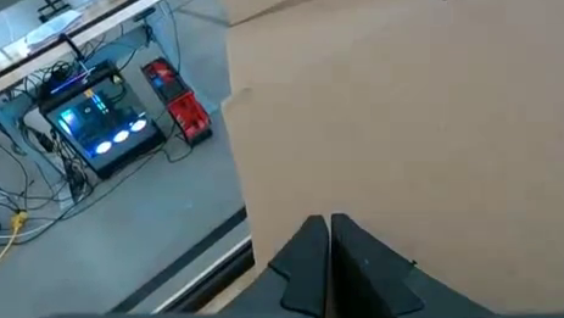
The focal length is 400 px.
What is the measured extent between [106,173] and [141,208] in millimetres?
493

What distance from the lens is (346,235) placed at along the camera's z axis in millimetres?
90

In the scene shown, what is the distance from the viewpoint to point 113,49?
237.8 cm

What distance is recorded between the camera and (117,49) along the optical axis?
2394 mm

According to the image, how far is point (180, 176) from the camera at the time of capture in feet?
7.257

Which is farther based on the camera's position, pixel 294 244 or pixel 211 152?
pixel 211 152

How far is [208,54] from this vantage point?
2.971 m

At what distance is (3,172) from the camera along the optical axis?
267.7 centimetres

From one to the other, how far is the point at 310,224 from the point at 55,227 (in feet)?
8.310

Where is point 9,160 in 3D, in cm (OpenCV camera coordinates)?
(-187.4, 1.0, 275.4)

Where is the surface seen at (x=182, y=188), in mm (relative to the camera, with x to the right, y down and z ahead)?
(-531, 158, 2124)

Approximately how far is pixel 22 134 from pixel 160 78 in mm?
867

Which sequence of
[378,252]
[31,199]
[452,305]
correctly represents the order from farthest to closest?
[31,199]
[378,252]
[452,305]

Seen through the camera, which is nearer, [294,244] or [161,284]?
[294,244]

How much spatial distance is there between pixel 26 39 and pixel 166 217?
1286 mm

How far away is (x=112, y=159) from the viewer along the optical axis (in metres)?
2.434

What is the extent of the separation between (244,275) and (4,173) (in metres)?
2.842

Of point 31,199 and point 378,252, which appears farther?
point 31,199

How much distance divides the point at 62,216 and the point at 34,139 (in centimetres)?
56.5

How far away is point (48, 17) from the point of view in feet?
8.358

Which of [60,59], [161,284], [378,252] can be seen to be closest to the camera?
[378,252]

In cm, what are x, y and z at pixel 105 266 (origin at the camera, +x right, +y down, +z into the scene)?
(-83.8, 51.0, 188.1)

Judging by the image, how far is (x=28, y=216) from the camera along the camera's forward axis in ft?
7.816
